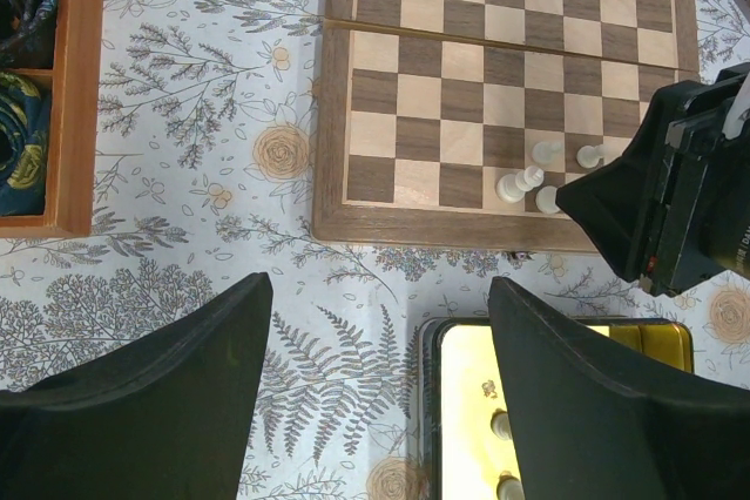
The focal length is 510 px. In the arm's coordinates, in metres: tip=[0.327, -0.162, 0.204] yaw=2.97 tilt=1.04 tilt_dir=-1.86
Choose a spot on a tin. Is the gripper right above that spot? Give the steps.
Tin: pixel (471, 372)
Where the gripper would land: (331, 296)
Error right in the picture ~ 0.096 m
Error up in the picture ~ -0.051 m
Picture right, in the arm's axes = (cos(yaw), sin(yaw)) = (cos(2.97), sin(2.97)) = (-0.985, 0.171)
Picture up, in the arm's axes = (-sin(yaw), cos(yaw)) = (-0.171, -0.985)
Move = error right * picture right + error up * picture up = 0.096 * (-0.985, 0.171) + (-0.051) * (-0.171, -0.985) = (-0.086, 0.067) m
New position = tip + move = (0.327, -0.162) + (-0.086, 0.067) = (0.241, -0.095) m
Length of the move = sqrt((-0.086)**2 + 0.067**2) = 0.109 m
Lined up (within 0.02 m)? 0.109 >= 0.02, so no
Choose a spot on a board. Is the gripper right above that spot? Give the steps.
Board: pixel (440, 101)
Where the gripper would land: (331, 296)
Error right in the picture ~ 0.069 m
Error up in the picture ~ 0.133 m
Picture right, in the arm's axes = (cos(yaw), sin(yaw)) = (cos(2.97), sin(2.97)) = (-0.985, 0.171)
Picture up, in the arm's axes = (-sin(yaw), cos(yaw)) = (-0.171, -0.985)
Move = error right * picture right + error up * picture up = 0.069 * (-0.985, 0.171) + 0.133 * (-0.171, -0.985) = (-0.091, -0.119) m
New position = tip + move = (0.327, -0.162) + (-0.091, -0.119) = (0.236, -0.281) m
Length of the move = sqrt((-0.091)**2 + (-0.119)**2) = 0.150 m
Lined up (within 0.02 m)? 0.150 >= 0.02, so no
